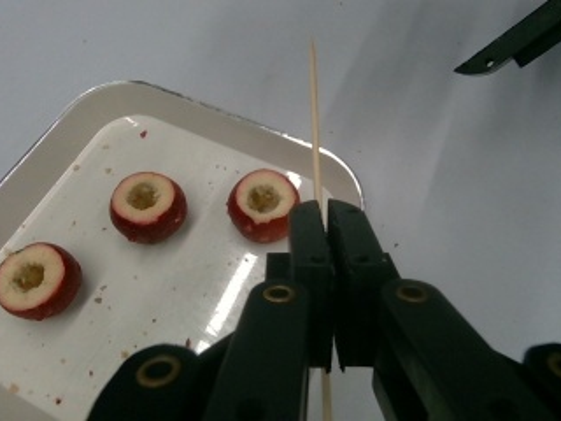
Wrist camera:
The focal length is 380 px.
3D distance between the spot at pixel (x=34, y=390) and the spot at pixel (x=391, y=185) (meters)	0.175
range the spot at pixel (x=69, y=144) to the spot at pixel (x=137, y=185) (meters)	0.054
measured distance the spot at pixel (x=421, y=44) to the spot at pixel (x=349, y=248) (meters)	0.195
depth to the spot at pixel (x=391, y=185) (meters)	0.186
camera range to the spot at pixel (x=69, y=144) (meters)	0.186
